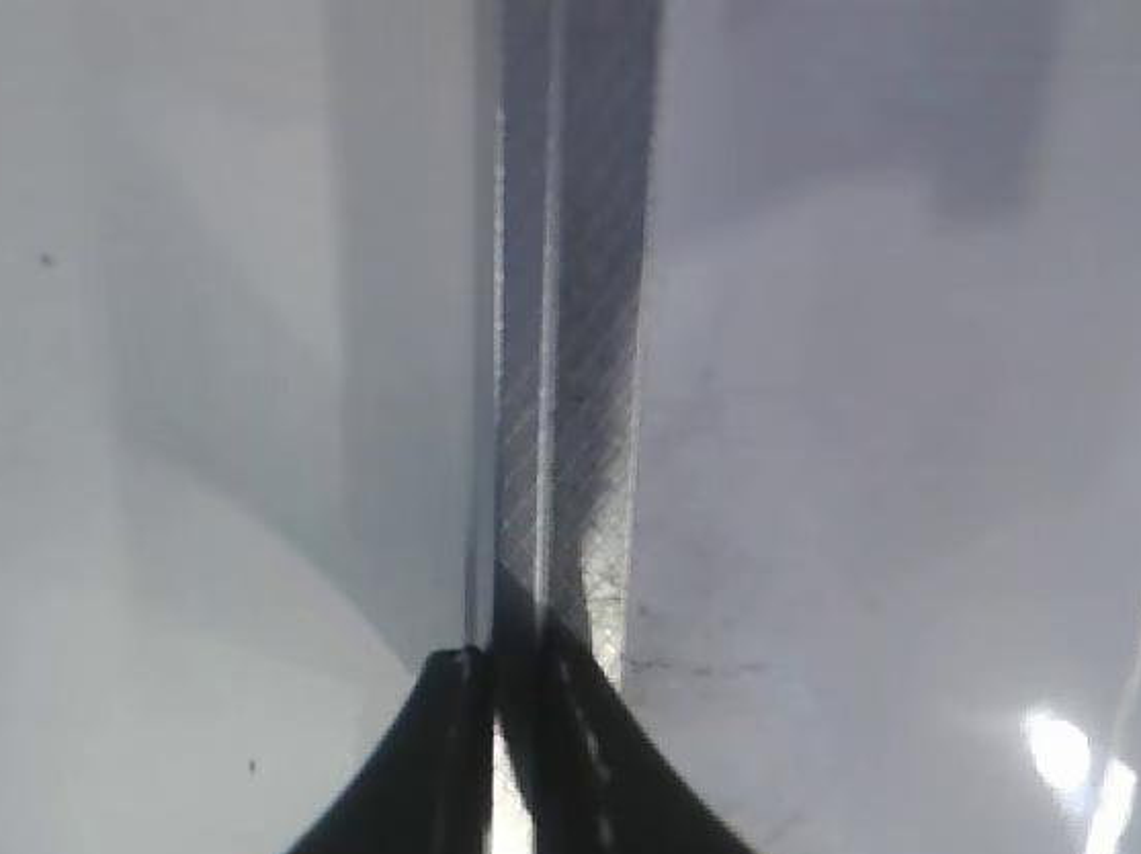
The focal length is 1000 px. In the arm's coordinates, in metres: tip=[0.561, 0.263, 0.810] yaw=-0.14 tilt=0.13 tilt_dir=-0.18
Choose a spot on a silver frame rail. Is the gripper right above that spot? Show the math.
Silver frame rail: pixel (556, 410)
Where the gripper would land: (506, 711)
Gap right in the image: about 0.005 m
Gap up in the image: about 0.040 m
Image right, in the arm's axes = (cos(yaw), sin(yaw)) = (cos(-0.14), sin(-0.14)) = (0.990, -0.140)
Image up, in the arm's axes = (-sin(yaw), cos(yaw)) = (0.140, 0.990)
Move = gap right * image right + gap up * image up = 0.005 * (0.990, -0.140) + 0.040 * (0.140, 0.990) = (0.011, 0.039) m
Goal = tip + move = (0.561, 0.263) + (0.011, 0.039) = (0.572, 0.302) m
Length of the move = sqrt(0.011^2 + 0.039^2) = 0.041 m
Lined up (within 0.02 m)? 0.041 >= 0.02, so no
